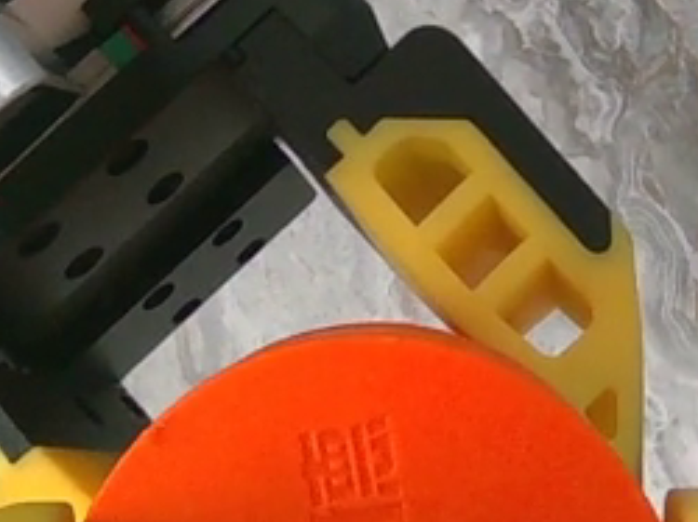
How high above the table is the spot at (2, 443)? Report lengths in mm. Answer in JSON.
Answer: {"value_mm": 291}
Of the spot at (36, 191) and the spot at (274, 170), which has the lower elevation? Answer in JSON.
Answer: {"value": "spot at (274, 170)"}
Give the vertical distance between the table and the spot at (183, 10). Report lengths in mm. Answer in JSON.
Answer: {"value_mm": 294}
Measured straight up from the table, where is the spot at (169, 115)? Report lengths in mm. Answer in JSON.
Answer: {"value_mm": 291}
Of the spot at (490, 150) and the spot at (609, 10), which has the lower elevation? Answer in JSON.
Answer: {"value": "spot at (609, 10)"}
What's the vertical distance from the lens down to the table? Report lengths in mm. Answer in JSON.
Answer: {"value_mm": 406}
